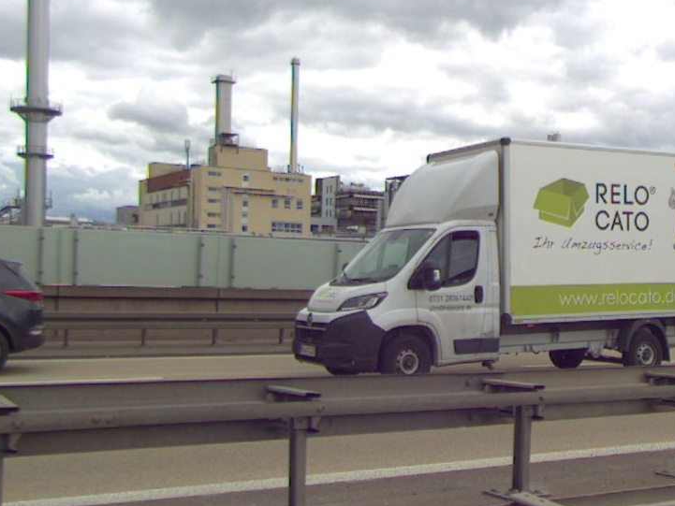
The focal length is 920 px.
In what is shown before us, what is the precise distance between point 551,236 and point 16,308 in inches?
289

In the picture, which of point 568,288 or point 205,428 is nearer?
point 205,428

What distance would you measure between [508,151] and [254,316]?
6512 millimetres

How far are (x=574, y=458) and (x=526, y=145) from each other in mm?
8173

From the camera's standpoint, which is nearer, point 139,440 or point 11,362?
point 139,440

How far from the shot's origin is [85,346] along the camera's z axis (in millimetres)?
13449

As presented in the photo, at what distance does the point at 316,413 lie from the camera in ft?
15.0

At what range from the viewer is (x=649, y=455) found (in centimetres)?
596

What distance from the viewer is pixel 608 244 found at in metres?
12.9

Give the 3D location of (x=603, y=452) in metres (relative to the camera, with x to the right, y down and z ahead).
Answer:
(1.84, 1.33, 6.15)

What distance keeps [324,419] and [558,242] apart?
848cm

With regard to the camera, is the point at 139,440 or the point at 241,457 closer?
the point at 139,440

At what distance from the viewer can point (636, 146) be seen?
1308 centimetres

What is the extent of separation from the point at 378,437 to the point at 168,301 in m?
12.1

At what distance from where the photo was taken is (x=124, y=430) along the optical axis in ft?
14.9

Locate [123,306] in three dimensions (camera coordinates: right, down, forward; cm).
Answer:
(-304, 75, 1388)

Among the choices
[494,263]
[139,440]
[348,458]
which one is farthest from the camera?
[494,263]

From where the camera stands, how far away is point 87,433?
14.8 ft

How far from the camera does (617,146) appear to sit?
42.6ft

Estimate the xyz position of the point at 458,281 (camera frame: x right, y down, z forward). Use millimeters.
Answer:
(1599, 347, 12025)

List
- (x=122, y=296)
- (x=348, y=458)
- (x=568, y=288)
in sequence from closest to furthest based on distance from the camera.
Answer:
(x=348, y=458)
(x=568, y=288)
(x=122, y=296)

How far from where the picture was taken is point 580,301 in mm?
12678

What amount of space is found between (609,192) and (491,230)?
6.53ft
